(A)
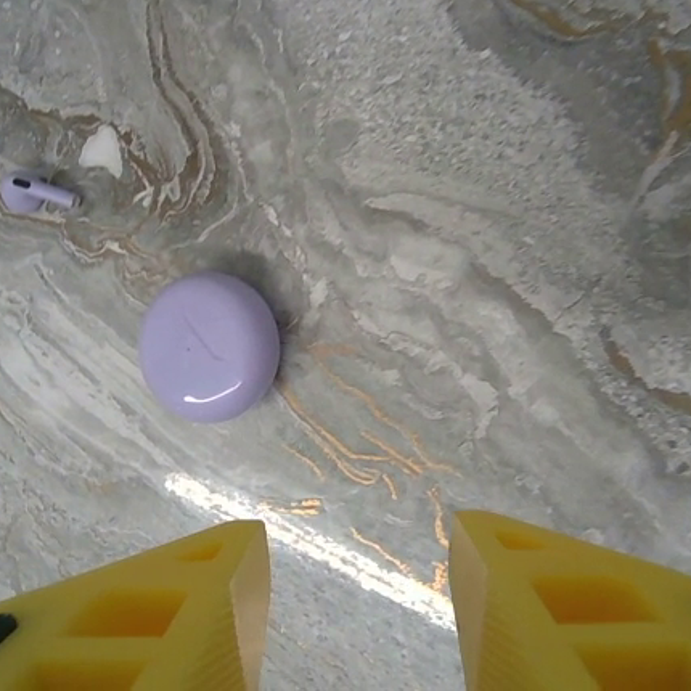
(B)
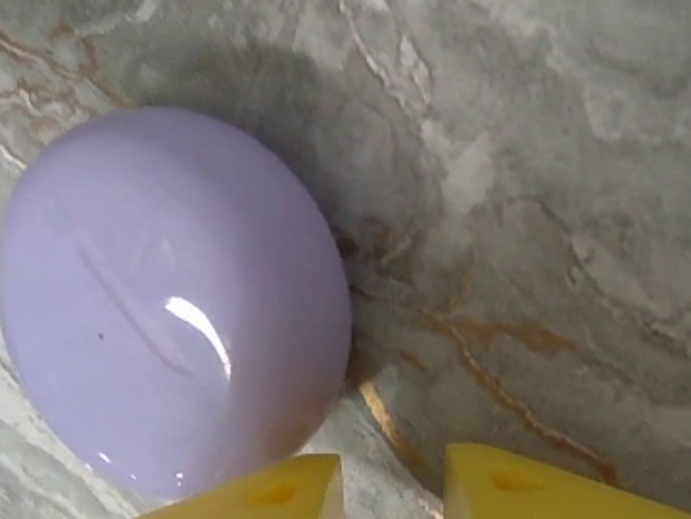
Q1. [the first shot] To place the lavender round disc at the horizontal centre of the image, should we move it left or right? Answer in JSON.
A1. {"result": "right"}

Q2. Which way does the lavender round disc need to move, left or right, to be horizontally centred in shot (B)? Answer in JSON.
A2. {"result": "right"}

